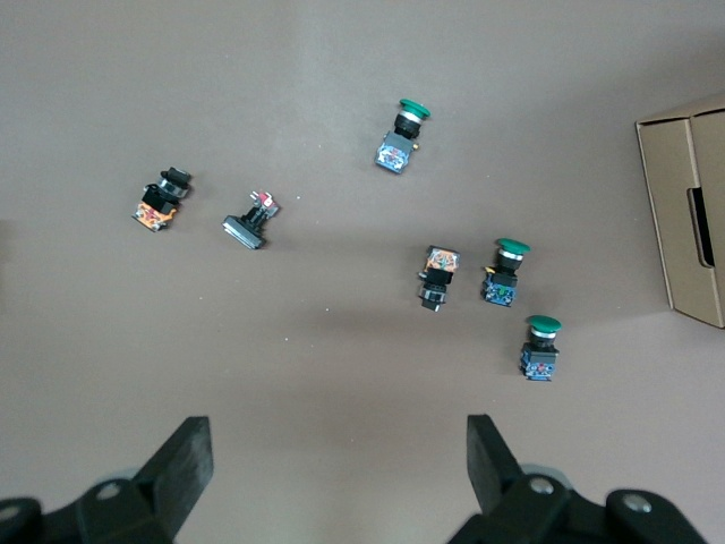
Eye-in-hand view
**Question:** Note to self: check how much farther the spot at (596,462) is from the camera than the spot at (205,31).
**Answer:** 11.3 cm

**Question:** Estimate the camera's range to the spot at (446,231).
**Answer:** 54.3 cm

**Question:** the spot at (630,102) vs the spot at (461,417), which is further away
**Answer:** the spot at (461,417)

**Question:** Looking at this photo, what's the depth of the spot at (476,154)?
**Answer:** 52.4 cm

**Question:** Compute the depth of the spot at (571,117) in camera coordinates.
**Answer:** 51.4 cm

